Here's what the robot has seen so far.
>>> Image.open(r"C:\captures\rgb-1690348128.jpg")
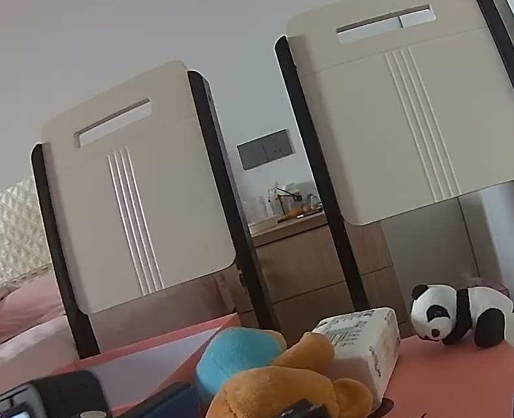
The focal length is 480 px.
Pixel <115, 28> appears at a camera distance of 1.69 metres.
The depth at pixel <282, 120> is 1.58 metres.
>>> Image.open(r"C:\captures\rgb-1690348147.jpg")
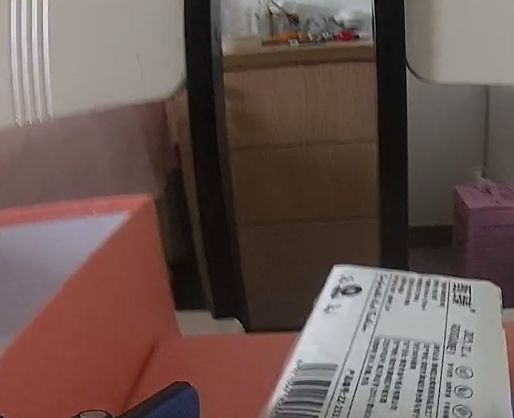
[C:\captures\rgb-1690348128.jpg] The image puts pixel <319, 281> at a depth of 1.15 metres.
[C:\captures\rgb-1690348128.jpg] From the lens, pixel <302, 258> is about 1.15 metres away.
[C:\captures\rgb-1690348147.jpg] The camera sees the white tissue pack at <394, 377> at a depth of 0.16 metres.
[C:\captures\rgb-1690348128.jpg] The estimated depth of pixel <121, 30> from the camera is 1.69 metres.
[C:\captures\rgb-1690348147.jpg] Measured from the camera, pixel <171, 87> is 0.37 metres away.
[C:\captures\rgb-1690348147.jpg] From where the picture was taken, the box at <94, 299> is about 0.24 metres away.
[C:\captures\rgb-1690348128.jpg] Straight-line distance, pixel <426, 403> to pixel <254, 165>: 1.30 metres.
